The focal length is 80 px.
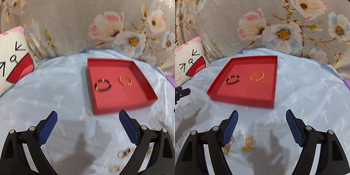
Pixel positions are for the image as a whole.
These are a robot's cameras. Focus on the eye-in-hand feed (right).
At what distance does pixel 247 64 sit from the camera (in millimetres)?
420

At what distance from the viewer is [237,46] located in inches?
18.94

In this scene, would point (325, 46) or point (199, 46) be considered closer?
point (325, 46)

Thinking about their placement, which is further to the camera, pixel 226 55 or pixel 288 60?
pixel 226 55

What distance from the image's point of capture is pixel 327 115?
201 mm

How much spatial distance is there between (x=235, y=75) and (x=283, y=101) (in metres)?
0.25

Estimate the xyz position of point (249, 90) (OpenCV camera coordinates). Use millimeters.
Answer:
(-46, 11, 303)

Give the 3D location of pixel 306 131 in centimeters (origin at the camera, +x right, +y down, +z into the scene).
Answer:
(4.4, 4.3, 6.5)

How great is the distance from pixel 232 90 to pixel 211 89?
8.6cm

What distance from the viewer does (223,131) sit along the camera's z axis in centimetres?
6.7

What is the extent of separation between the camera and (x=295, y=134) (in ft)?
0.24

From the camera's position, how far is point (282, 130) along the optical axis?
0.625 ft

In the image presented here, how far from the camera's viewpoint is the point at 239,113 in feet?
0.79

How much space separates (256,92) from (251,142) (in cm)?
17.0

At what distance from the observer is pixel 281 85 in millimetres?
315

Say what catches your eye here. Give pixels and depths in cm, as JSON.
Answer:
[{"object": "red tray", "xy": [248, 100], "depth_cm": 22.7}, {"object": "blue sheet", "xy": [308, 94], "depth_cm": 27.1}]

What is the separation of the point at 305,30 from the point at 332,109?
0.36 m

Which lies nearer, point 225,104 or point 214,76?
point 225,104
